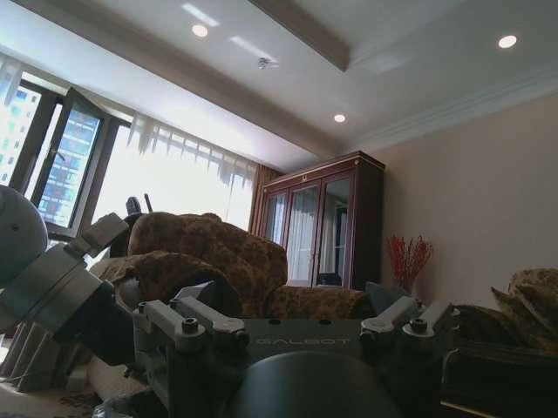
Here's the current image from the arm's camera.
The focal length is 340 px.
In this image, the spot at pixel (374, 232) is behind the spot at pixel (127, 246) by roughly 1.40 metres.
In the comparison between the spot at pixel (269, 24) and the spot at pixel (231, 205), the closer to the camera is the spot at pixel (269, 24).
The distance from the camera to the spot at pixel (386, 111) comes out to 3.15 metres.
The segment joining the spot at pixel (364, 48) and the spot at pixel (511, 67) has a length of 1.06 metres.
